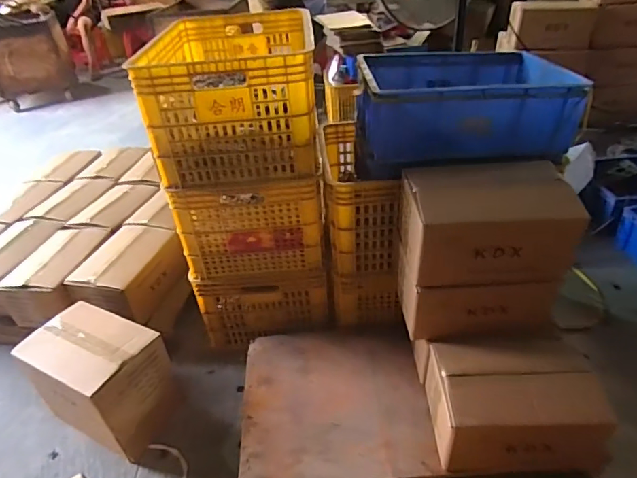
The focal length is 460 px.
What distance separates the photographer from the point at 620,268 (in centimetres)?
169.2

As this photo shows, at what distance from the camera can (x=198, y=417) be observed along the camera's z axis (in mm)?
1265

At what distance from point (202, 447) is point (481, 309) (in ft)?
2.642

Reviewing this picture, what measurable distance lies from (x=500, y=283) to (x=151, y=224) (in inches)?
45.24

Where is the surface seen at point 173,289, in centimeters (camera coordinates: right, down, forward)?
(-50.0, 17.6, 156.5)

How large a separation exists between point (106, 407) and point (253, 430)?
1.157 feet

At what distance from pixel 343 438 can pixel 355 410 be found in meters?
0.077

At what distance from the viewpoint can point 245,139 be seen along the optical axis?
1.064m

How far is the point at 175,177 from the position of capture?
111.5cm

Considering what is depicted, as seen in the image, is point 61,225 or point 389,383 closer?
point 389,383

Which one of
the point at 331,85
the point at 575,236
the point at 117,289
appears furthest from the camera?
the point at 331,85

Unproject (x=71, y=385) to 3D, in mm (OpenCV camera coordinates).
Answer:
(-586, 346, 1069)

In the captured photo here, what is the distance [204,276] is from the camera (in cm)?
129.9

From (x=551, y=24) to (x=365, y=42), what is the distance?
91.7cm

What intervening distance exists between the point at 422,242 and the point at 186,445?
0.839m

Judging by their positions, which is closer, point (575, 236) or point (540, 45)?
point (575, 236)

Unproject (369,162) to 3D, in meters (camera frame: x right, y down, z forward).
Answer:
(0.121, -0.182, 1.083)

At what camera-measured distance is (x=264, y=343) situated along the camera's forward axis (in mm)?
1318

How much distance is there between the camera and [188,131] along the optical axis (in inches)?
41.22

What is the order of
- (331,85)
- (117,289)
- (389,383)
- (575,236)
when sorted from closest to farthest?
(575,236), (389,383), (117,289), (331,85)

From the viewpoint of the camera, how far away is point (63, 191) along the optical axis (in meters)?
1.841

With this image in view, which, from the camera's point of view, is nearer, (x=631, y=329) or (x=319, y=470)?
(x=319, y=470)

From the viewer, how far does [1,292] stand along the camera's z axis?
140.9 cm
